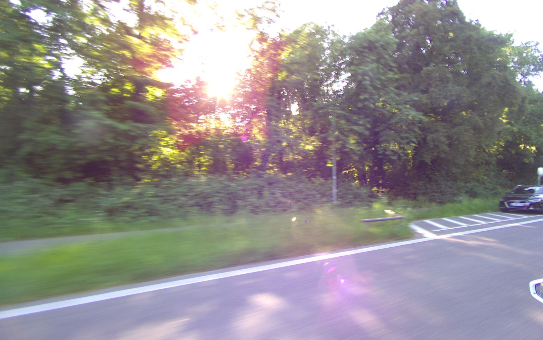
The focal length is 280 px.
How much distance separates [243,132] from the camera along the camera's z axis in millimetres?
17142

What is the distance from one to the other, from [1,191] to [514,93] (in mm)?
25083

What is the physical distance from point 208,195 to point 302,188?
504cm

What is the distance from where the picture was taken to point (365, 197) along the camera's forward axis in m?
16.9

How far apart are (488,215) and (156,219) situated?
14185mm

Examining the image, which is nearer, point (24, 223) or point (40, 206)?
point (24, 223)

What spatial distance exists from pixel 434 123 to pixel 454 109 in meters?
1.34

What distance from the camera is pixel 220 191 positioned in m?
12.8

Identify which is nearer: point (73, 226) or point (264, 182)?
point (73, 226)

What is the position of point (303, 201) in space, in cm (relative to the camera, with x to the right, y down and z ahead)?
(158, 146, 1468)

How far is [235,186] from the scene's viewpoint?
1278cm

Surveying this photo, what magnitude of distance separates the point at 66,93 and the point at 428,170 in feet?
73.5

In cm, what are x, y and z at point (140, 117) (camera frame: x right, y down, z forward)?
(-674, -263, 1404)

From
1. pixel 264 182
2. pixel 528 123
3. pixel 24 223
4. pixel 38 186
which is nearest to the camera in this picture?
pixel 24 223

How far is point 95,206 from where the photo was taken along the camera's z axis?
425 inches

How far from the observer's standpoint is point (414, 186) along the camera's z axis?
20696mm

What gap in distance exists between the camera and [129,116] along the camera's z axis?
1440 centimetres

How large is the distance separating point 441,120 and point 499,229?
11546 millimetres

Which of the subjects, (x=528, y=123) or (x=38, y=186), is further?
(x=528, y=123)

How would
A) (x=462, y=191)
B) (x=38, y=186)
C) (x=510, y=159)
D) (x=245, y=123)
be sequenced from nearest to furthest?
1. (x=38, y=186)
2. (x=245, y=123)
3. (x=462, y=191)
4. (x=510, y=159)

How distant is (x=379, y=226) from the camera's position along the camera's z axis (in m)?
7.86

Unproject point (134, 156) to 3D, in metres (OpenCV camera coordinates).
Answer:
(-6.30, -0.66, 12.63)

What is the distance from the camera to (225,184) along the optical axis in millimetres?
13811
